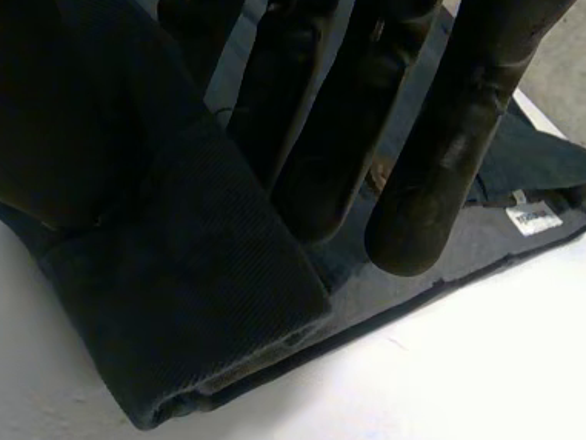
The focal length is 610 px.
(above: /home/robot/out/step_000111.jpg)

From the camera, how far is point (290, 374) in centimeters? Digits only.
15.3

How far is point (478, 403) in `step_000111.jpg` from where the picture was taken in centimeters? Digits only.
19.9

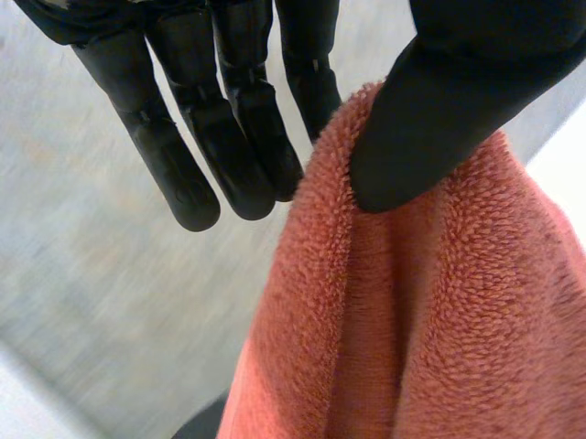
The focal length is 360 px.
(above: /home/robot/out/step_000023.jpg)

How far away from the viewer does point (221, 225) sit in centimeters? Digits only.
58.0

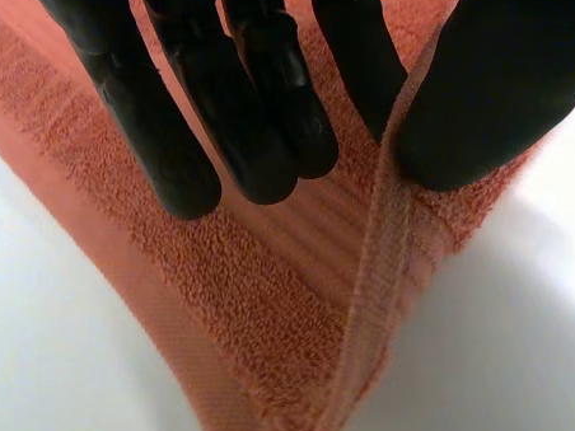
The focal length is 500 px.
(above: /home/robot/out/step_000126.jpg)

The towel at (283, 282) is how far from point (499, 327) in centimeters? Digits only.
6.8

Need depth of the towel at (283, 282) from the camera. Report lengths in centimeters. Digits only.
16.6

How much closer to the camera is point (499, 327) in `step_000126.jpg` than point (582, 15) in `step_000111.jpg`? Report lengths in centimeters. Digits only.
44.4

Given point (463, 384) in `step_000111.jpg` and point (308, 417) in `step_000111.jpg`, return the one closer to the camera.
point (308, 417) in `step_000111.jpg`

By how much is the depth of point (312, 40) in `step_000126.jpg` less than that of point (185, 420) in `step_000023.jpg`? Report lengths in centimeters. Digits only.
34.3

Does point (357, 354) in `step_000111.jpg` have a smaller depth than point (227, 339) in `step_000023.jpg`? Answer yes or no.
yes

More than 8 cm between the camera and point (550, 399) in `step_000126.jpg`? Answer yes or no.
yes

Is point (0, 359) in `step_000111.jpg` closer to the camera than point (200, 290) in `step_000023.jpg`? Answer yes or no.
yes

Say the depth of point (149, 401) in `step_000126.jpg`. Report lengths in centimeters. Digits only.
17.0

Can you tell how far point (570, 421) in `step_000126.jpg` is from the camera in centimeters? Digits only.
13.2

